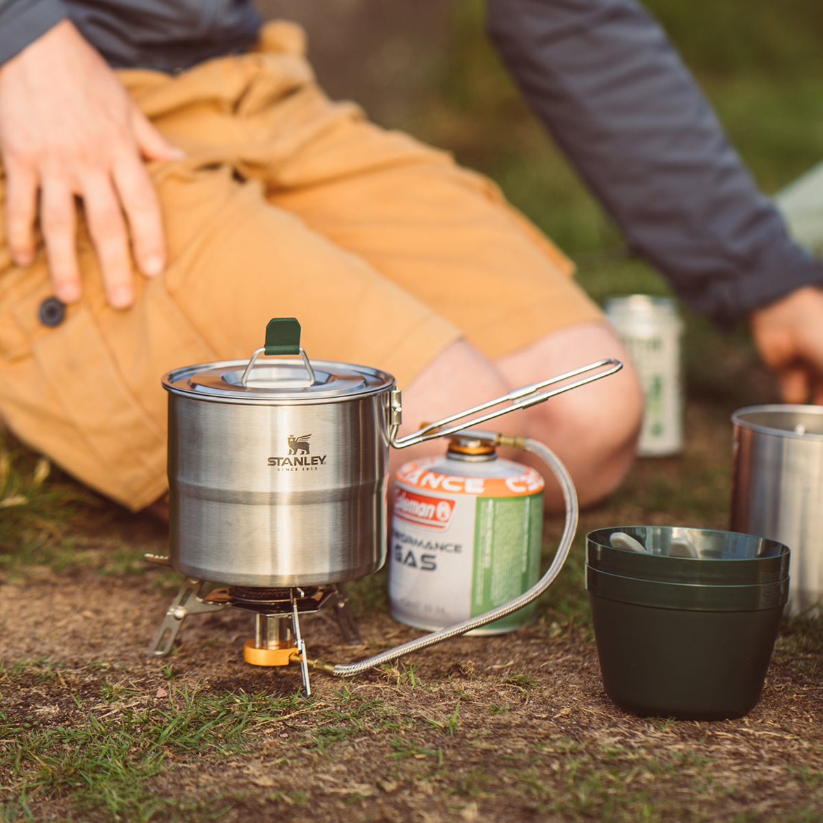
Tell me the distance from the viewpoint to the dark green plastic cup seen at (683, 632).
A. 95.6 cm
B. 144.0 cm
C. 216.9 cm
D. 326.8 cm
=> A.
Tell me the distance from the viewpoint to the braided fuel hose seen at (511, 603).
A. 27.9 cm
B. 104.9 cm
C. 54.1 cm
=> B.
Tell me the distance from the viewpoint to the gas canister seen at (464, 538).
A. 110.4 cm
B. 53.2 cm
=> A.
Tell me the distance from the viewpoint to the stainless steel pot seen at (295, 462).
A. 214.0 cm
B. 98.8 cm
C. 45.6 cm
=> B.
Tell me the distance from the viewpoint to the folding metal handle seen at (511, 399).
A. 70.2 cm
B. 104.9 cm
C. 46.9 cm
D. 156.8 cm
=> B.
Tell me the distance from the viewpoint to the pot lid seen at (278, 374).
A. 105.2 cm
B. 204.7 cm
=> A.
